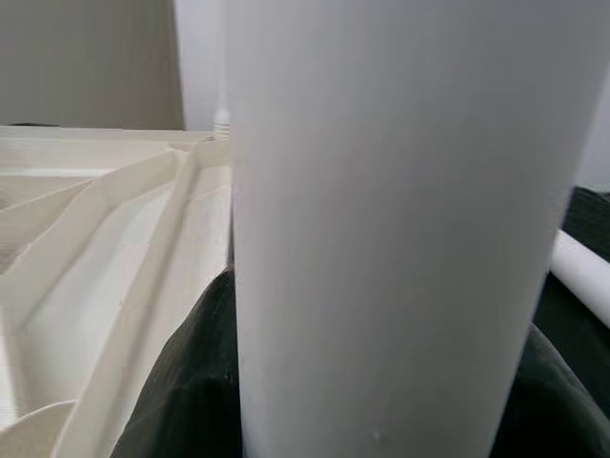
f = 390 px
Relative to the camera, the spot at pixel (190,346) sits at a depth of 6.3 centimetres.
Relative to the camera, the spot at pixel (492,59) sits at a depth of 4.2 centimetres.
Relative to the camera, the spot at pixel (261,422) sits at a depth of 5.7 centimetres.
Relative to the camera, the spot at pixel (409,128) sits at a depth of 4.4 centimetres.
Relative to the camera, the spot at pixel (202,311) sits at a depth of 7.0 centimetres.
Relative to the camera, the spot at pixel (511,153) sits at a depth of 4.7 centimetres.
